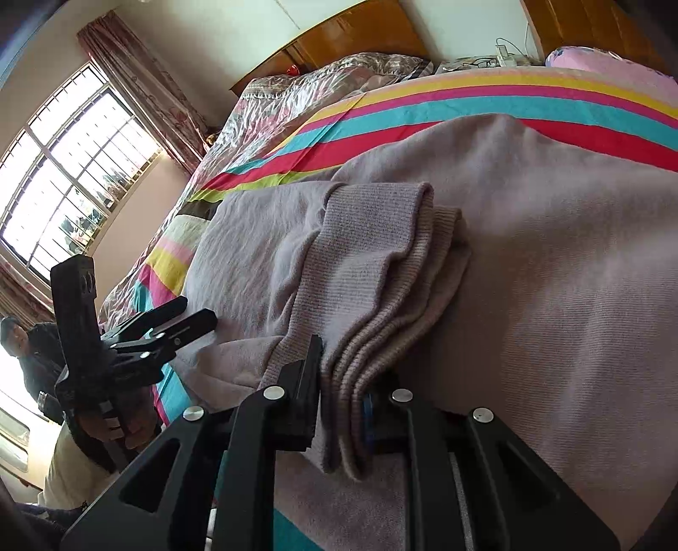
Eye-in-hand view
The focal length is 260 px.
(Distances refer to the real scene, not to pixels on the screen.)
Next, the distance between the point at (374, 472) and the point at (330, 138). Tell me briefly.

Looks like 14.8 inches.

I want to know how far the point at (398, 209) is from the point at (314, 82). Tell me briefly.

Estimated: 56.6 inches.

Does the point at (314, 82) fall at a range of less than 30 inches from the camera?

no

Distance of the point at (398, 209) from the lens? Tell me briefly.

Roughly 4.7 inches.

Distance to the point at (330, 138) exceeds distance to the point at (126, 324) by how much? Tell me briefly.

The point at (330, 138) sits 5.1 inches further back.

